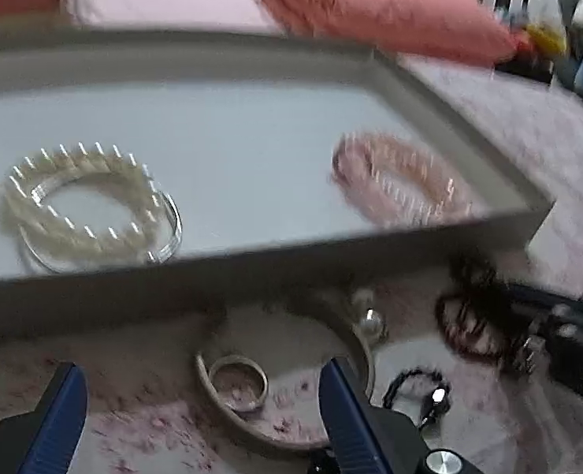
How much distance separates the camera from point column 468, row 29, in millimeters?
1296
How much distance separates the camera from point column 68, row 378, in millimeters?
99
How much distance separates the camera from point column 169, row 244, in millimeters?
194
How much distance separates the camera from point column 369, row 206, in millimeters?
250
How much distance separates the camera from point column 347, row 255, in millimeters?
186
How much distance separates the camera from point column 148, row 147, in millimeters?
243
